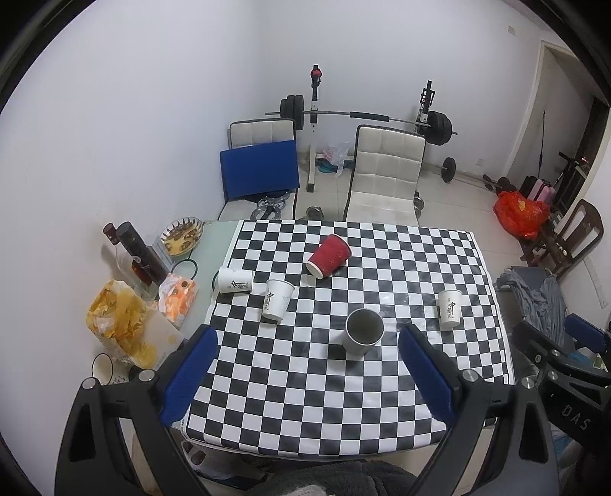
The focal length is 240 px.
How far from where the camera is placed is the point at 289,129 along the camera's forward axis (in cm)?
120.7

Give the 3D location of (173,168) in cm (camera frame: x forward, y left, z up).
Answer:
(75.8, 51.4, 35.0)

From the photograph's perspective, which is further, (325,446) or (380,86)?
(380,86)

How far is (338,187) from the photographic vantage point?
6.923ft

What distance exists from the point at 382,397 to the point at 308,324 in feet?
0.848

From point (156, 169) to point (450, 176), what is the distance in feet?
8.828

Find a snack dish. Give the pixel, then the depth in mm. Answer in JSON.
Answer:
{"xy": [181, 235], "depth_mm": 750}

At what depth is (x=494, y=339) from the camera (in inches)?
20.00

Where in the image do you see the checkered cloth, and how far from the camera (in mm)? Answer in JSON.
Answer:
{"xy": [344, 401], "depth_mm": 457}

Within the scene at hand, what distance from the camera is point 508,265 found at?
5.051 ft

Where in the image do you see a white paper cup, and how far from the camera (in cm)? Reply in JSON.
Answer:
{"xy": [234, 281], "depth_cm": 59.1}

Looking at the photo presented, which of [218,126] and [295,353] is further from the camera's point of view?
[218,126]

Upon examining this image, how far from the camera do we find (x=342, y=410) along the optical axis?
44.3 cm

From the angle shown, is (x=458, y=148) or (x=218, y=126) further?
(x=458, y=148)

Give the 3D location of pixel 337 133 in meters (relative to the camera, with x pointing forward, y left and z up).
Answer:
(2.137, -0.318, 1.273)

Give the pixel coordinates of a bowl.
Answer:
(102, 368)

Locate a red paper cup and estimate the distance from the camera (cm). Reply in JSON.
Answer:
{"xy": [329, 256], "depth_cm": 62.5}

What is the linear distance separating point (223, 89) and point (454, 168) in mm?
2376

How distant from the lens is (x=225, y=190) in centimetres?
130.3

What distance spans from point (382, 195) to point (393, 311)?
95.8 cm

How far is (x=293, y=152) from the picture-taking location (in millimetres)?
1252

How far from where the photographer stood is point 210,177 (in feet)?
3.641

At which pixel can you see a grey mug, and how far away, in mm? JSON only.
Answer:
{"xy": [363, 331], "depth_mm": 502}
